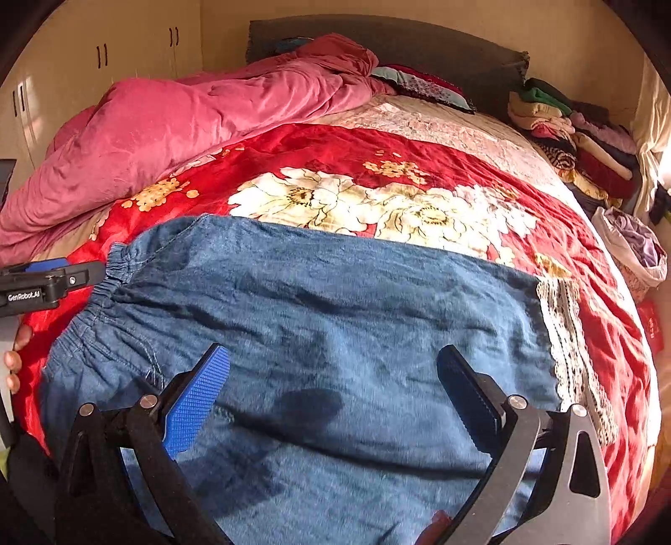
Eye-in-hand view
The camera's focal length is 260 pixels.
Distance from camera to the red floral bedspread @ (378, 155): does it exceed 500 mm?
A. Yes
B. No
B
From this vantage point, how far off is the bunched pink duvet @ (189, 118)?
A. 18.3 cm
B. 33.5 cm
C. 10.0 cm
B
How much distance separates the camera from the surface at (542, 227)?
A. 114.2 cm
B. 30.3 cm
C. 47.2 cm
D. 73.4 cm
B
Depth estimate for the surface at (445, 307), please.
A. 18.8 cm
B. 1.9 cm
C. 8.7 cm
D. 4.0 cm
A
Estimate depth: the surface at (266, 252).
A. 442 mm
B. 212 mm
B
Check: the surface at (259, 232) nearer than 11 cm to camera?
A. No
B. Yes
A
